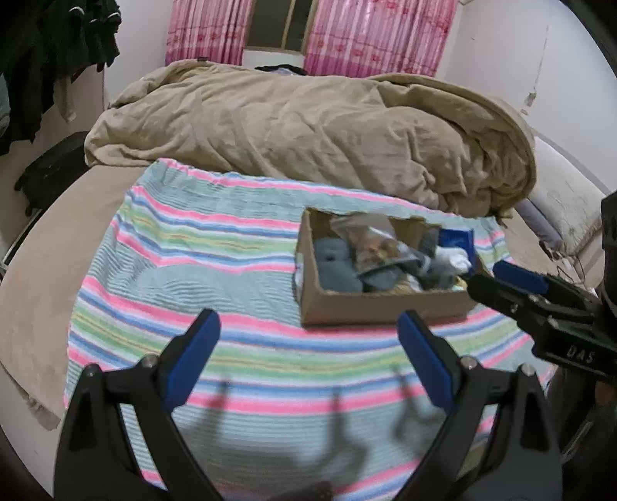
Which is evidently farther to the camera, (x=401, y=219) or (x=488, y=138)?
(x=488, y=138)

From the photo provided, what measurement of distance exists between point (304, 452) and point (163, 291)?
0.219 metres

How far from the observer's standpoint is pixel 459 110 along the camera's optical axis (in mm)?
389

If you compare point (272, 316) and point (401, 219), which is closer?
point (272, 316)

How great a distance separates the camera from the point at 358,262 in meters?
0.249

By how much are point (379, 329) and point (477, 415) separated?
21.5cm

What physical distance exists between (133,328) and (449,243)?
417 mm

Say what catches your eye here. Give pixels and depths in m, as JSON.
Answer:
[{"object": "rumpled tan blanket", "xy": [308, 127], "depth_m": 0.433}, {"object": "open cardboard box", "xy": [370, 306], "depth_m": 0.219}, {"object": "striped cloth", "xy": [192, 269], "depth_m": 0.264}]

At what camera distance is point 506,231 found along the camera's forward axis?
0.661 metres

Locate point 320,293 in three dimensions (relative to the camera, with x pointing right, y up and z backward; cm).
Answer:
(1.1, -3.7, -19.8)

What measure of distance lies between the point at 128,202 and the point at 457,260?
1.506 feet

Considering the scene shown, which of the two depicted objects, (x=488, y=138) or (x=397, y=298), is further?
(x=488, y=138)

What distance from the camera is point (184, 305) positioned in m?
0.225

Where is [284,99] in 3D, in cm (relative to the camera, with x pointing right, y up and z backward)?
(-5.8, 37.6, -50.4)

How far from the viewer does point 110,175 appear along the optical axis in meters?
0.392

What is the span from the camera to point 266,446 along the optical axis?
14.3cm

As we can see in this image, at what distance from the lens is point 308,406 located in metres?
0.177

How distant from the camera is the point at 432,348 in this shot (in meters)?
0.079
